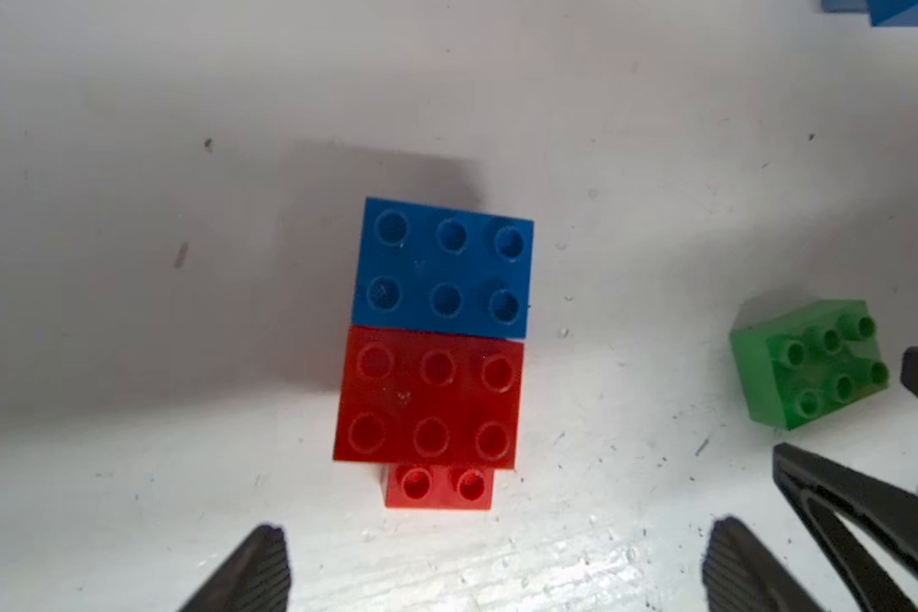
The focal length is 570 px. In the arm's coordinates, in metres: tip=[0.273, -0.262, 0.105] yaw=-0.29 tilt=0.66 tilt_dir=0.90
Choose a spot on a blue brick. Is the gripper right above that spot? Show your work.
Blue brick: at (445, 265)
Spot straight below the gripper: (432, 461)
Error right in the picture ~ 0.003 m
Error up in the picture ~ 0.048 m
Picture right, in the arm's axes = (cos(yaw), sin(yaw)) = (cos(-0.29), sin(-0.29)) = (0.958, -0.286)
Picture up, in the arm's axes = (-sin(yaw), cos(yaw)) = (0.286, 0.958)
Move = error right * picture right + error up * picture up = 0.003 * (0.958, -0.286) + 0.048 * (0.286, 0.958) = (0.017, 0.045) m
Target = tip + move = (0.273, -0.262) + (0.017, 0.045) = (0.290, -0.217) m
Length of the move = sqrt(0.017**2 + 0.045**2) = 0.048 m
Lined up (within 0.02 m)? 0.048 >= 0.02, so no
